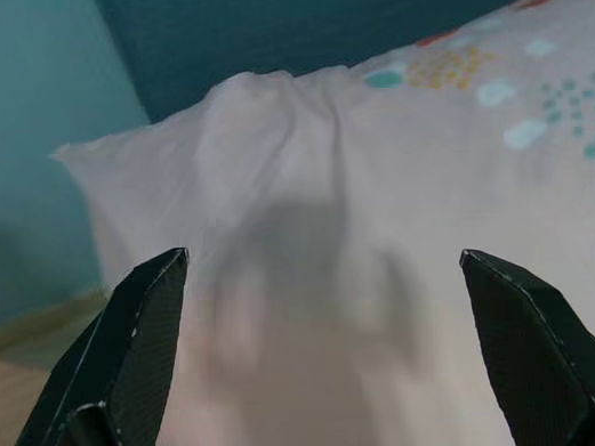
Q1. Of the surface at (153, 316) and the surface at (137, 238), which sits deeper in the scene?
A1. the surface at (137, 238)

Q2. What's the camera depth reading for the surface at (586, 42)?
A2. 30.2 centimeters

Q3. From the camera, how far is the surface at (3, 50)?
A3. 43.9 centimeters

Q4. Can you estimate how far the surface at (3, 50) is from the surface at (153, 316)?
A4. 47.6 centimeters

